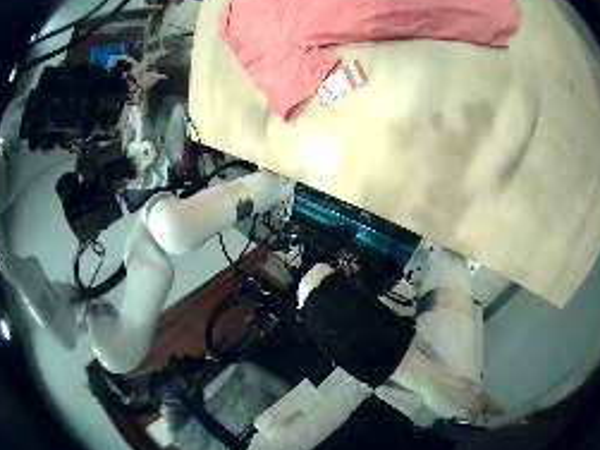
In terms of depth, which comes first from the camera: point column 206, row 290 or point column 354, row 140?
Point column 354, row 140.

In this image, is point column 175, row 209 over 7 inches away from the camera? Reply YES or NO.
YES.

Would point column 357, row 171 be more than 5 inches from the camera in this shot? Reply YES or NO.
YES.

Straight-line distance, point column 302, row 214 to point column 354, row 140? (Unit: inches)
10.3 inches.

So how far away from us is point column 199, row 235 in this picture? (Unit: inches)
12.1 inches.

